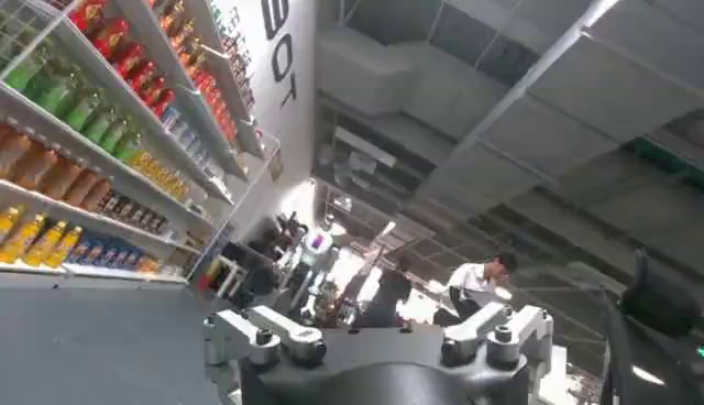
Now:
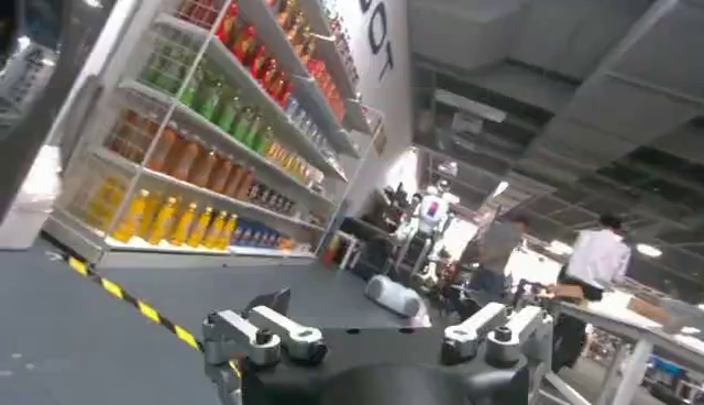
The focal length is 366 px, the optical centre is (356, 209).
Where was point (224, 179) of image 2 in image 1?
[68, 185]
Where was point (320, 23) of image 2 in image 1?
[213, 38]
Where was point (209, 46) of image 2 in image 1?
[59, 28]
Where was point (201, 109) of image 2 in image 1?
[42, 99]
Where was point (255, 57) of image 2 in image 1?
[127, 56]
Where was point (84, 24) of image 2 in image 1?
out of view
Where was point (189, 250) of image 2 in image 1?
[2, 266]
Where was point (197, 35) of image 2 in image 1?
[42, 11]
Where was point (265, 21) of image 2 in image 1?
[144, 20]
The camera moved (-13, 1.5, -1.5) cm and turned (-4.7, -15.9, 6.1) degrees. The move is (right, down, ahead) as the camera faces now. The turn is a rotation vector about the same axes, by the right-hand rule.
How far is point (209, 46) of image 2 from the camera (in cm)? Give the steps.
Match in image 1: (59, 28)
Lens distortion: small
Without the rotation = (59, 28) rotated by (4.7, 15.9, -6.1) degrees = (176, 47)
Parallax in x = 176 - 209 = -33 px
Pixels from centre = 176 - 356 = -180 px
Depth = (focal length * move right - pixels from centre * move ahead) / parallax = (366 * (-13) - (-180) * (-1.5)) / (-33) = (-4758 - 270) / (-33) = -5028 / (-33) = 152.4 cm
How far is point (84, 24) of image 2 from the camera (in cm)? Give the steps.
Match in image 1: out of view, so can't triangulate
Depth by eye ≈ 63.0 cm
